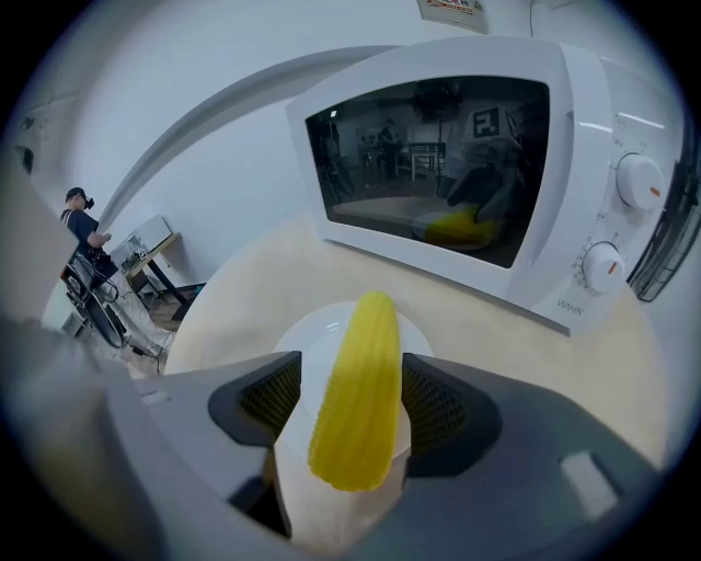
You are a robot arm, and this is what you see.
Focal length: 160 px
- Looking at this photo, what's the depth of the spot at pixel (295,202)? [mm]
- 975 millimetres
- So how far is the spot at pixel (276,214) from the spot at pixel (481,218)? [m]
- 1.161 metres
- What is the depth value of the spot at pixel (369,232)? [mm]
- 237 millimetres
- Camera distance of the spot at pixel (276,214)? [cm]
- 103.5 centimetres
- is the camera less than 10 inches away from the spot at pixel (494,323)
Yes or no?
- yes
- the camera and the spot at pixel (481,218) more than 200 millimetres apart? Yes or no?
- no
